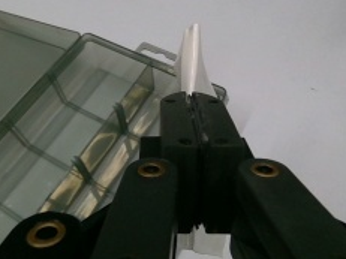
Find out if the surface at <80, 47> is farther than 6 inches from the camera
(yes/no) yes
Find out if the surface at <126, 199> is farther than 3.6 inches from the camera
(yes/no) no
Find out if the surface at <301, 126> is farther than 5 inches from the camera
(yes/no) yes
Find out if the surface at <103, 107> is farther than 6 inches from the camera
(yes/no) yes
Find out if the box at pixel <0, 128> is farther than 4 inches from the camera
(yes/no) yes
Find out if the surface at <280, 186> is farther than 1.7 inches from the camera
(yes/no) yes
